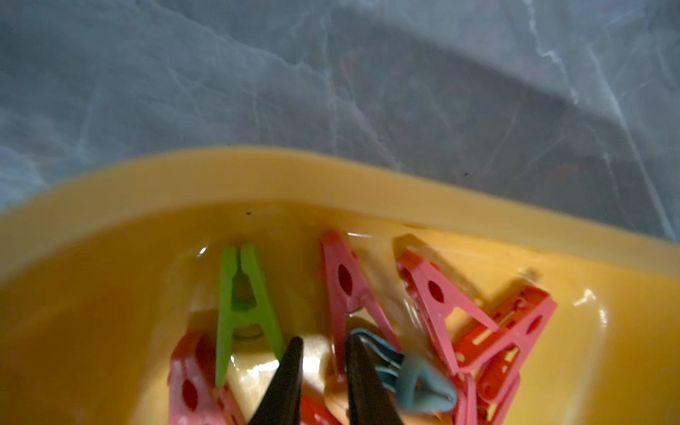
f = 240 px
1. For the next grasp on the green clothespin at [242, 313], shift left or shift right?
left
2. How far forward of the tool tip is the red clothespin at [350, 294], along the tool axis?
approx. 0.7 centimetres
